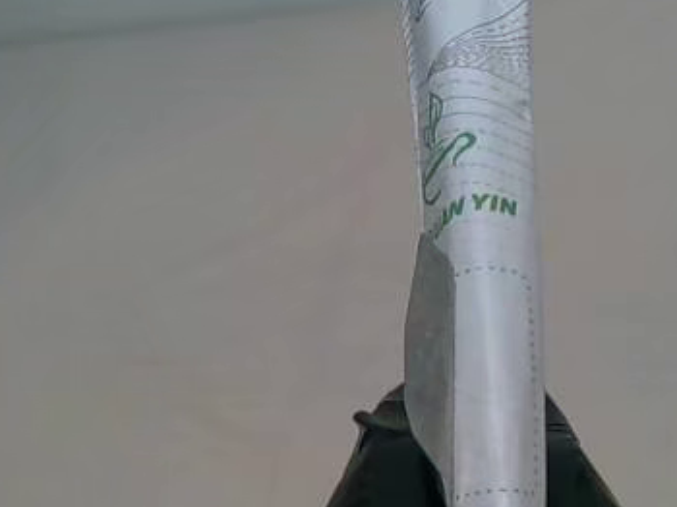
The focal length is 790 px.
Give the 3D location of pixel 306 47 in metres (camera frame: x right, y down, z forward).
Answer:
(-0.035, -0.233, 0.915)

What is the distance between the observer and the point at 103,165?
83.5 centimetres

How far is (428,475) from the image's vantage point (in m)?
0.072

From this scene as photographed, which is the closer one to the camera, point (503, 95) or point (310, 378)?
point (503, 95)

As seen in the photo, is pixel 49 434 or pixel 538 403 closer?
pixel 538 403

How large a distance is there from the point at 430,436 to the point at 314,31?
909mm

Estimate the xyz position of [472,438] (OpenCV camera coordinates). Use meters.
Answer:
(0.012, 0.016, 0.068)

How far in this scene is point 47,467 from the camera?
21.28 inches

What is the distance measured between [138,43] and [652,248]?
2.353 ft

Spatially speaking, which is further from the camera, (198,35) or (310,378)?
(198,35)

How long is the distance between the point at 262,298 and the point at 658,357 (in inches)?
11.72

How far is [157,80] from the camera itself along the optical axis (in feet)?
3.086

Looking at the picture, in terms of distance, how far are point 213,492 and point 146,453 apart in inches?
2.60

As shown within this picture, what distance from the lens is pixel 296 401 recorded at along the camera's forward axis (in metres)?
0.530

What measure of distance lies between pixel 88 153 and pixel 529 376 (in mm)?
843

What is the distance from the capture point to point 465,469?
0.067 meters

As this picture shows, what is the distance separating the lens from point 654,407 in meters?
0.457

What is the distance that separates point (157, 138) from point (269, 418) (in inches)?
16.58

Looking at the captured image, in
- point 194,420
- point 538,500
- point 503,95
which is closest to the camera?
point 538,500

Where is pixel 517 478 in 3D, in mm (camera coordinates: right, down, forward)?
(15, 19, 66)

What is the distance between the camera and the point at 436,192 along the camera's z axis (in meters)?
0.090

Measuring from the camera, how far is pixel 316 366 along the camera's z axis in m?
0.551

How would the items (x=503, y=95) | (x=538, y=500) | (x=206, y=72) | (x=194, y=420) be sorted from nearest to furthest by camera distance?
(x=538, y=500) < (x=503, y=95) < (x=194, y=420) < (x=206, y=72)
